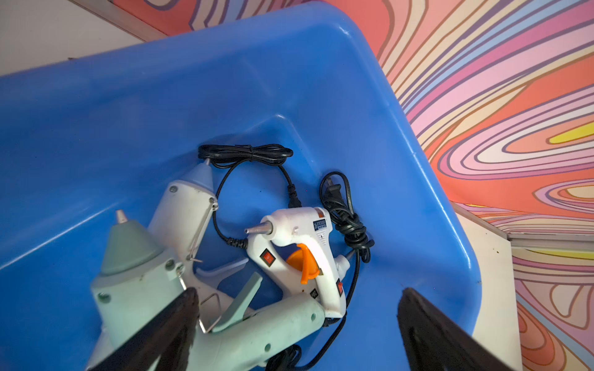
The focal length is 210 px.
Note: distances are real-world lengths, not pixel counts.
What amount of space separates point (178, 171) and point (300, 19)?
0.547ft

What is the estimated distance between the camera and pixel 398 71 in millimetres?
233

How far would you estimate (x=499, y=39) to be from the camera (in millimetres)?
185

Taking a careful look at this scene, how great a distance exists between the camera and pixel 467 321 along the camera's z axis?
19.7 cm

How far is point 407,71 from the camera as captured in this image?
231 mm

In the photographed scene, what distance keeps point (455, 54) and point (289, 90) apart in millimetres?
168

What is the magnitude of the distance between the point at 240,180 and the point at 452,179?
0.412m

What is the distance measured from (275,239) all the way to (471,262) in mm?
207

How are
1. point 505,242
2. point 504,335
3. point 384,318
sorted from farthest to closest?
1. point 505,242
2. point 504,335
3. point 384,318

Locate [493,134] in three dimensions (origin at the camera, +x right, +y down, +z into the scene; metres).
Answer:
(0.271, -0.062, 0.288)

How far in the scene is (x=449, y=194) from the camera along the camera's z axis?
472mm

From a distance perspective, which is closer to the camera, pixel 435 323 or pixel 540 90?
pixel 435 323

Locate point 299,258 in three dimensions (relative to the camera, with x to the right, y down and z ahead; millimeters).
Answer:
(1, 82, 238)

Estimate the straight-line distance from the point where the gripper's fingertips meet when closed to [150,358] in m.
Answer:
0.055

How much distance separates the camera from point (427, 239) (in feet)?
0.766

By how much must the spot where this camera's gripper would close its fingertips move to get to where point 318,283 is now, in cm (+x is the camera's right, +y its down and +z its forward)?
(2.1, 4.7, 11.9)

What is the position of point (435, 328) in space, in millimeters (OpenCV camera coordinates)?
(47, 47, 71)

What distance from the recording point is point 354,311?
0.834 ft

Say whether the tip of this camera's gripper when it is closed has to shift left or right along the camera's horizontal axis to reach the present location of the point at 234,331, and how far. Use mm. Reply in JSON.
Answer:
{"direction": "left", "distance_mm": 48}

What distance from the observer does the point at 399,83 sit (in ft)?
0.803

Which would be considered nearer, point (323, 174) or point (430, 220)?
point (430, 220)

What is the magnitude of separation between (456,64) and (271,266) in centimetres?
27.2

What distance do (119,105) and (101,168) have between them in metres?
0.057

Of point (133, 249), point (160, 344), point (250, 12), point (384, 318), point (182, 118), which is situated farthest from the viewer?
point (384, 318)

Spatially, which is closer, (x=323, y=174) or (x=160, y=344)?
(x=160, y=344)

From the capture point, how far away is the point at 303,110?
25.3 cm

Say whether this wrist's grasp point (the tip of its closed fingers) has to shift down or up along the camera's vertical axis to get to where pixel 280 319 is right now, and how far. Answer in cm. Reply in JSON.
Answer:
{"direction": "down", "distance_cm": 6.0}
